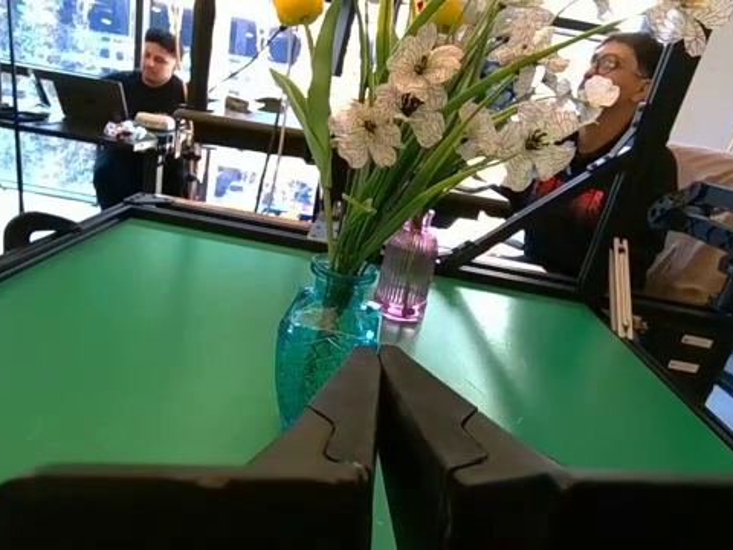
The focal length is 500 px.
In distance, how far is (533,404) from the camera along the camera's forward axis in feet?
1.604

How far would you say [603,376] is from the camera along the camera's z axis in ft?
1.907

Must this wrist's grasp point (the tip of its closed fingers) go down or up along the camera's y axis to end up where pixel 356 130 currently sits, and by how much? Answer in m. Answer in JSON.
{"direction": "up", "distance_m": 0.105}

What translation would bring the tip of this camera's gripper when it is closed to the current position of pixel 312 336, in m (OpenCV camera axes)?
(-0.040, 0.022, 0.226)

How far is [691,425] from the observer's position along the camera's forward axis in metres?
0.515

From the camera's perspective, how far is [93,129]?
224.3cm

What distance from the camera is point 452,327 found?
0.625 metres

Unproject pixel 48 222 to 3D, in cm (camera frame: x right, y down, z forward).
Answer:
(-44.9, -7.4, 66.4)

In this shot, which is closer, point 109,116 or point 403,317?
point 403,317

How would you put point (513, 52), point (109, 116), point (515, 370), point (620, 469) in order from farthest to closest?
point (109, 116) > point (515, 370) > point (620, 469) > point (513, 52)

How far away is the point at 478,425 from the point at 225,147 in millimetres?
1465

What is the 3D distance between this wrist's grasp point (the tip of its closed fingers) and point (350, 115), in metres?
0.216

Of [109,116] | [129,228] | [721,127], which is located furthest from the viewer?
[721,127]

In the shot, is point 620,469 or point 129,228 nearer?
point 620,469

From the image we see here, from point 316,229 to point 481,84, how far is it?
59.4cm

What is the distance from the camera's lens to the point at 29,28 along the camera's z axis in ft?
9.084

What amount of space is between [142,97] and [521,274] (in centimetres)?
213.4

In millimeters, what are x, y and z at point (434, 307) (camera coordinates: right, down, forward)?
(90, 45, 675)

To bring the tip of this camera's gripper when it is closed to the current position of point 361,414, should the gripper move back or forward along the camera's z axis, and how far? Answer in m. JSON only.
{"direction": "back", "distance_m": 0.038}

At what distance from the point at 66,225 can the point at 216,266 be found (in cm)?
22.8

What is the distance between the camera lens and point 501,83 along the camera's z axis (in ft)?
0.989

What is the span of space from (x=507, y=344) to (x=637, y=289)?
1.233 ft

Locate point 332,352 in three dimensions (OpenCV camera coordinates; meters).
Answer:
(-0.024, 0.053, 0.341)

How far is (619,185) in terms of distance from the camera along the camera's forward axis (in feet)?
2.439

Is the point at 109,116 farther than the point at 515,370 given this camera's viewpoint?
Yes

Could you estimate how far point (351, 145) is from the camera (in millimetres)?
296

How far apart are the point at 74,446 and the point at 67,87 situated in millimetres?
2482
